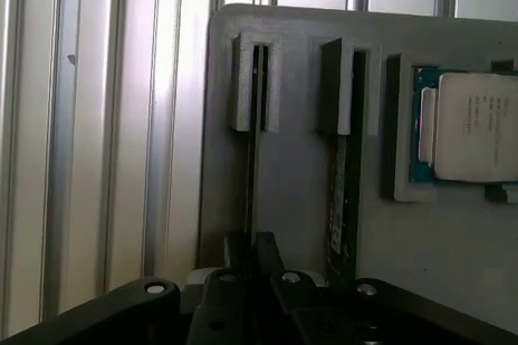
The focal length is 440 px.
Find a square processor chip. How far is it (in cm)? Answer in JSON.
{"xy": [473, 117], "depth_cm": 16.6}
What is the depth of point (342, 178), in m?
0.166
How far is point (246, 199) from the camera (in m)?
0.170
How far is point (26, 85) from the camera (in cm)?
17.6
